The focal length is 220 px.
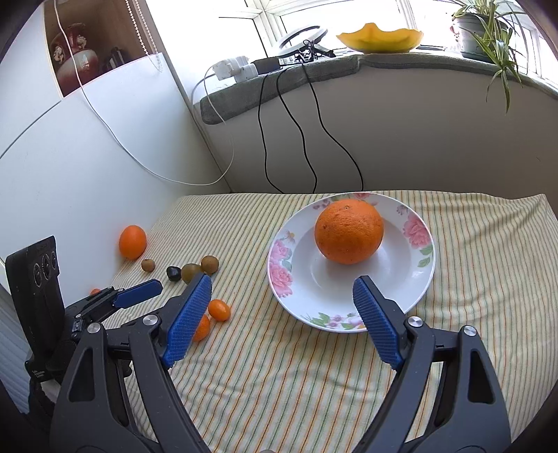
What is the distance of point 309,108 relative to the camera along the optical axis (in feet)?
1.264

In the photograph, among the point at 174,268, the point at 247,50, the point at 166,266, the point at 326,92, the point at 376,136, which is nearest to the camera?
the point at 174,268

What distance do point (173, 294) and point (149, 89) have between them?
483mm

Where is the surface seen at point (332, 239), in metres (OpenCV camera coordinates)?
(0.048, 0.018, 0.195)

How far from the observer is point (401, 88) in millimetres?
289

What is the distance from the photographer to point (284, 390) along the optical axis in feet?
0.482

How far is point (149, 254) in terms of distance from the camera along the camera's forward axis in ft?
1.232

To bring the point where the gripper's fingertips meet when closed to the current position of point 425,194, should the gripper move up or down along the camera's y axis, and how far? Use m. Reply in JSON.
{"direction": "up", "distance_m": 0.073}

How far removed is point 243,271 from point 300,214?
10.4cm

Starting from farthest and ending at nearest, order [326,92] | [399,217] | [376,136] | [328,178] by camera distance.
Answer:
[328,178], [376,136], [326,92], [399,217]

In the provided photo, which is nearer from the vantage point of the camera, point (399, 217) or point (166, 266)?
point (399, 217)

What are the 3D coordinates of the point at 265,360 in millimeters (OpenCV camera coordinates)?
(-15, 137, 176)

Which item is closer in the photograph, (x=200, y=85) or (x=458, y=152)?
(x=458, y=152)

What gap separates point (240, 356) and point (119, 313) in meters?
0.261

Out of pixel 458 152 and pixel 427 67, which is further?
pixel 458 152

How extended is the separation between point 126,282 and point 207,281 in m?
0.351

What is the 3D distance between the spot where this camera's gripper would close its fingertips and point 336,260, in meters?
0.091

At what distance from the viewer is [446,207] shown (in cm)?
22.6

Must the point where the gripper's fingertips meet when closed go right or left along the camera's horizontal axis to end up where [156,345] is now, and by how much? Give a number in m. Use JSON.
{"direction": "left", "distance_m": 0.046}

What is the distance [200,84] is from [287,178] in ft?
1.270

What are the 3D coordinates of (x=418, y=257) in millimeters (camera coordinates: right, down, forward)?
(137, 37, 179)

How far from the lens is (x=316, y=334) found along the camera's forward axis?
182 millimetres

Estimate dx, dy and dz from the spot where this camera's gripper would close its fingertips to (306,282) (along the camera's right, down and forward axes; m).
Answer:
(0.026, 0.029, 0.090)

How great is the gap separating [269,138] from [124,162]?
0.343 metres

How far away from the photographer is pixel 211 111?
481 mm

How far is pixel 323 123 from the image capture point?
40.0 centimetres

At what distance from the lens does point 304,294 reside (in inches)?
7.95
